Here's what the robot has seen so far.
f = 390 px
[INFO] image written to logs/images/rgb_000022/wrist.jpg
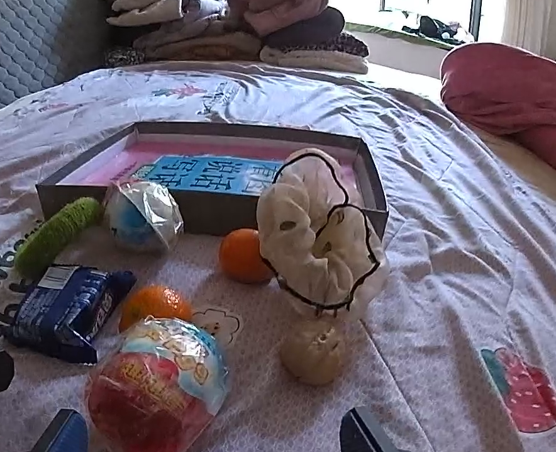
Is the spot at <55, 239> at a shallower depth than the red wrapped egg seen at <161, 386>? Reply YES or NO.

NO

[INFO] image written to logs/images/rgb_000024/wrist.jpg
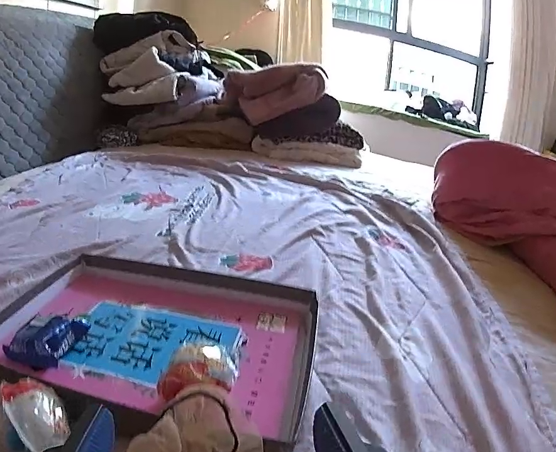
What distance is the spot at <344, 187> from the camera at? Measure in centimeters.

91.3

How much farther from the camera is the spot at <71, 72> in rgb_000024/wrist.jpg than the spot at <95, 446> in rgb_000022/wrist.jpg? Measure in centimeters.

108.2

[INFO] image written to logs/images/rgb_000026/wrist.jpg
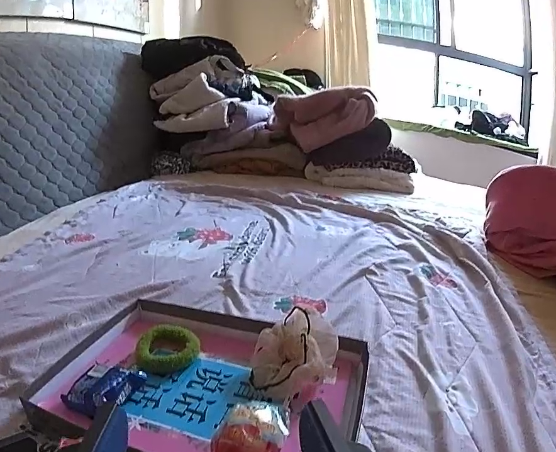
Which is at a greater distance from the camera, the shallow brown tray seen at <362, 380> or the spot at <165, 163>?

spot at <165, 163>

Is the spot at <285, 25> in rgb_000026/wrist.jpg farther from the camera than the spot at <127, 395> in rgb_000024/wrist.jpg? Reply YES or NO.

YES

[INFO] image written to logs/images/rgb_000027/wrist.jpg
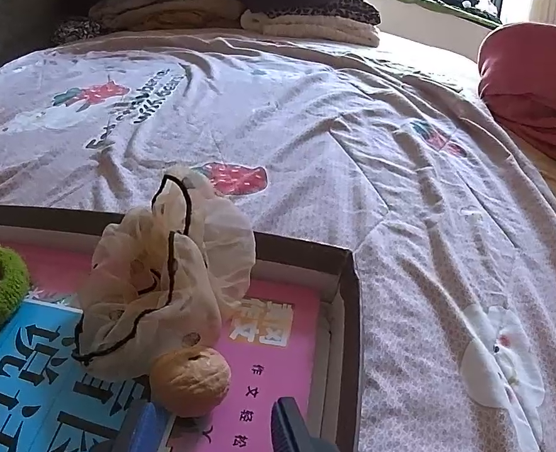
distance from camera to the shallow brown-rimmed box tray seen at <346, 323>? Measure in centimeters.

18.5

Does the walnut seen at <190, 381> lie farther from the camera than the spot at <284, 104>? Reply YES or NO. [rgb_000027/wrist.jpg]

NO

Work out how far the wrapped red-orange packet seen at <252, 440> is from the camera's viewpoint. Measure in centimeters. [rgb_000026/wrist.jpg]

24.8

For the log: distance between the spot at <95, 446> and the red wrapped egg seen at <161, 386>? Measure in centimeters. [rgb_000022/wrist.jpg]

5.4

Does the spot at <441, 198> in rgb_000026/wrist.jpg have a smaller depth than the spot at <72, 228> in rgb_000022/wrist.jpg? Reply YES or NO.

NO

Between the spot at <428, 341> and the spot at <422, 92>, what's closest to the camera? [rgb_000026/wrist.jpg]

spot at <428, 341>

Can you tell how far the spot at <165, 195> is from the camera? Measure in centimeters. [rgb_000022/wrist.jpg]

25.7

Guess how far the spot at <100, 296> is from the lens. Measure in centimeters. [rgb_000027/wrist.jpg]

17.2

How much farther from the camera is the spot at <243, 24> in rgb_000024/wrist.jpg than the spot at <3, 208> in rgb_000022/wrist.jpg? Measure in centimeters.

228.7

